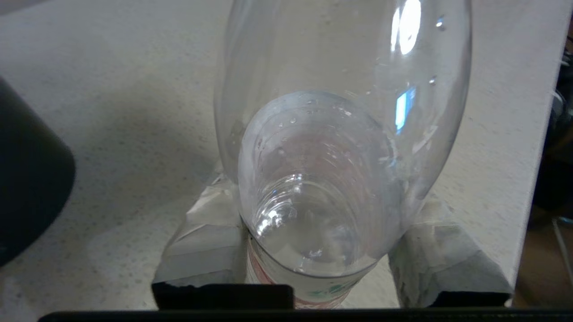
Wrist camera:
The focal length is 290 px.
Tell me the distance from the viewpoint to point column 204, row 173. 21.5 centimetres
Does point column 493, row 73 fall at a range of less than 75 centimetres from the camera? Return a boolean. true
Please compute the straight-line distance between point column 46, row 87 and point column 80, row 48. 6.9 centimetres
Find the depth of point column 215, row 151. 22.9 centimetres
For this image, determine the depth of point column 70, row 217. 18.8 centimetres
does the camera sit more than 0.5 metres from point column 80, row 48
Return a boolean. false
